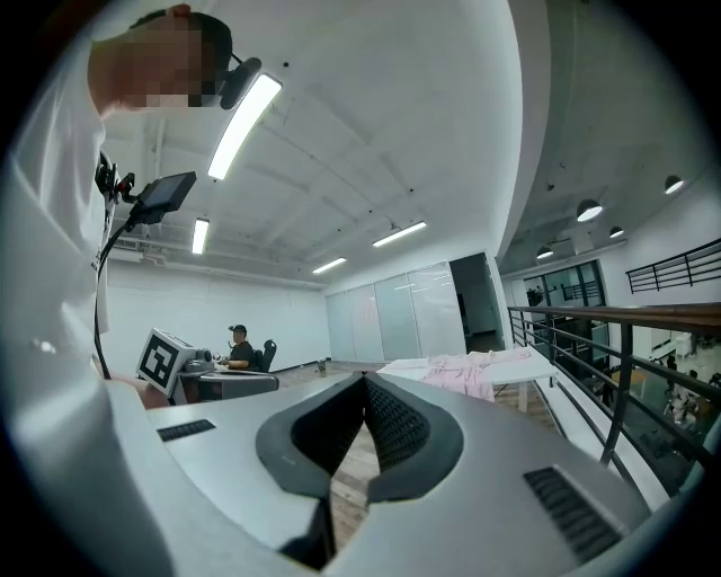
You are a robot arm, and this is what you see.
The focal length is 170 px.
Between point (x=287, y=227) and point (x=371, y=326), the lens is nearest to point (x=287, y=227).
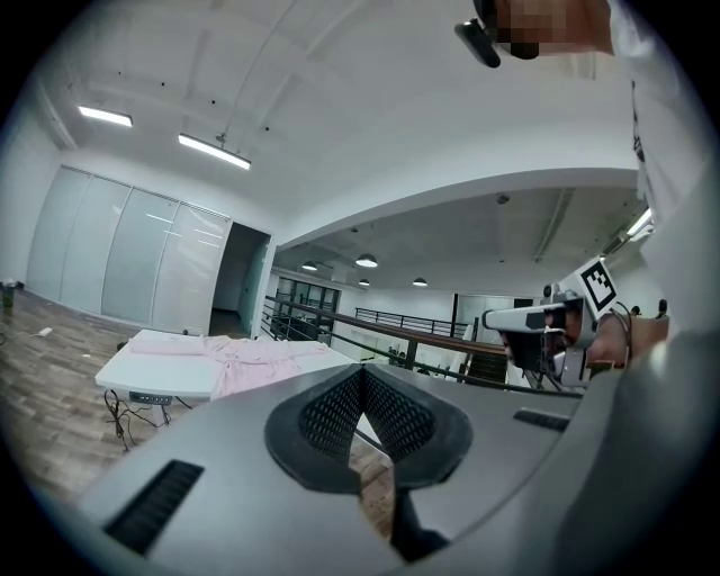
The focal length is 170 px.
Between point (x=255, y=214) and point (x=221, y=394), the lens is nearest to point (x=221, y=394).
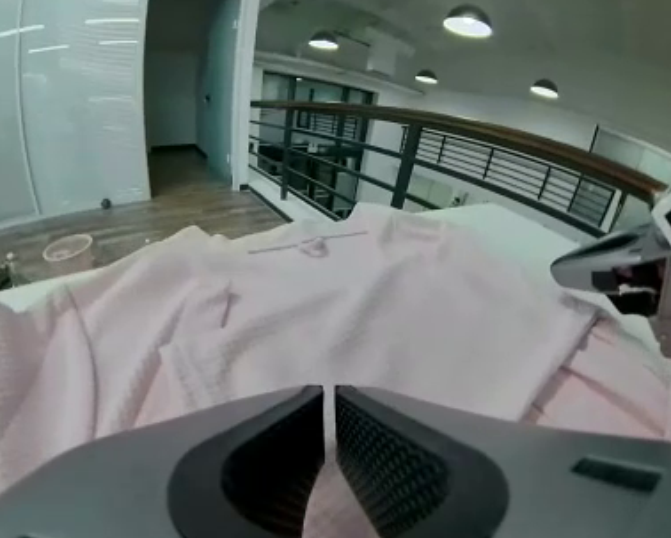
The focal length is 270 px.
Between point (x=155, y=272) and point (x=251, y=208), the lens is nearest to point (x=155, y=272).
